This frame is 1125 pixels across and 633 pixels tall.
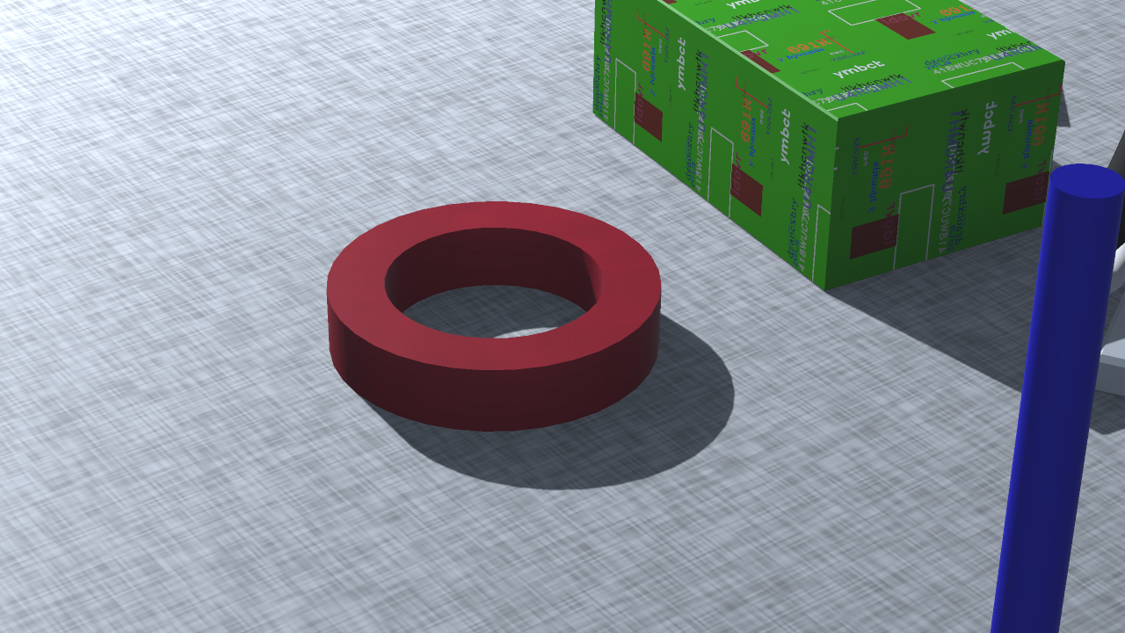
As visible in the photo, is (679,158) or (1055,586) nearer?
(1055,586)

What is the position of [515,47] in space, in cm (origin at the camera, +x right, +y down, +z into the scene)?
(-2.1, -11.8, 104.4)

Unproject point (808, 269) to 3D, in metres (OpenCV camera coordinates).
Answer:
(0.090, -0.017, 0.870)

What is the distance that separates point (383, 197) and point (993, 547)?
0.991 ft

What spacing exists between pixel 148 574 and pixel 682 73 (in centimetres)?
31.3

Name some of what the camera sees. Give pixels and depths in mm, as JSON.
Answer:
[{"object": "box", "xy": [838, 121], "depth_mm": 829}]

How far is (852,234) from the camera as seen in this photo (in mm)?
858

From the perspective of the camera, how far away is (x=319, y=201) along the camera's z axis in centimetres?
92.0

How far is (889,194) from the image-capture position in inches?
33.80

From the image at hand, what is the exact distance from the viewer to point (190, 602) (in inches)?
27.77

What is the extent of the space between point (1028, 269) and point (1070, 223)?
0.382 metres

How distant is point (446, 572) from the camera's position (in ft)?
2.360

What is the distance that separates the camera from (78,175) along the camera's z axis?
0.937 m

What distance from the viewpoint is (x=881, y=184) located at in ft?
2.802

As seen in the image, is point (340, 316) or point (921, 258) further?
point (921, 258)

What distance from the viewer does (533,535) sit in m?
0.736

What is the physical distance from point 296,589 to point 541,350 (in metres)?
0.124

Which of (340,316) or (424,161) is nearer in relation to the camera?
(340,316)
